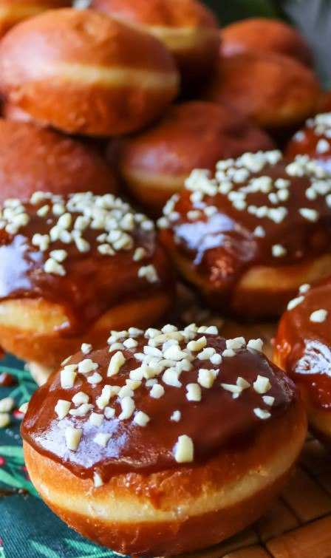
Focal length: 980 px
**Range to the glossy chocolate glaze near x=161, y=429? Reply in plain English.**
Seen from the camera, the glossy chocolate glaze near x=161, y=429 lies at a depth of 28.8 centimetres.

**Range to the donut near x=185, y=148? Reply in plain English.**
Seen from the camera, the donut near x=185, y=148 lies at a depth of 50.0 centimetres.

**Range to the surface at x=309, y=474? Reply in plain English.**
Seen from the camera, the surface at x=309, y=474 lies at a depth of 33.3 centimetres.

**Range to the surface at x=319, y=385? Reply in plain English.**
Seen from the camera, the surface at x=319, y=385 lies at a depth of 32.6 centimetres.

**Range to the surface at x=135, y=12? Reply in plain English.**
Seen from the camera, the surface at x=135, y=12 lies at a depth of 53.8 centimetres.

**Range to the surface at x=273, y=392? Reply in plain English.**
Seen from the camera, the surface at x=273, y=392 lies at a depth of 30.2 centimetres.

